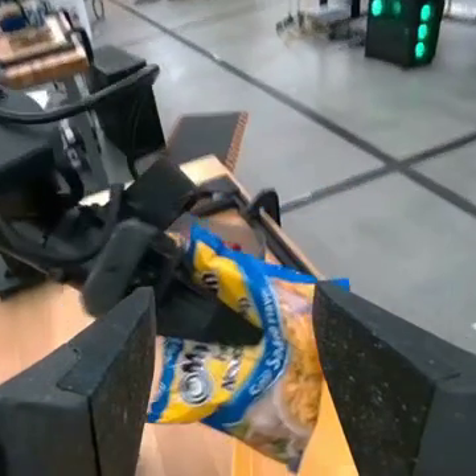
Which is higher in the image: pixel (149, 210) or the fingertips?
Pixel (149, 210).
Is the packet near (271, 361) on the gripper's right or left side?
Right.
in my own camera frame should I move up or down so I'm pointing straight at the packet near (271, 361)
Down.
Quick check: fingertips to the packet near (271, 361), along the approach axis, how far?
12.8cm.
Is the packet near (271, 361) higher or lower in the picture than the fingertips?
Lower.
